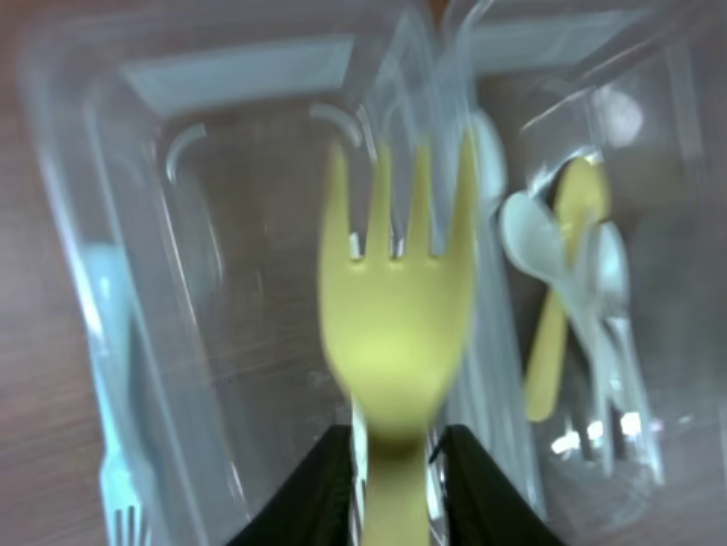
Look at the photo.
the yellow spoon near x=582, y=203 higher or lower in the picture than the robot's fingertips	higher
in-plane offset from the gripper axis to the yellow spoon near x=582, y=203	right: 11 centimeters / down: 2 centimeters
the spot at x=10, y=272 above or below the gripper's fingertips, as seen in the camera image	above
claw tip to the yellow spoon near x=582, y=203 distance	24 centimeters
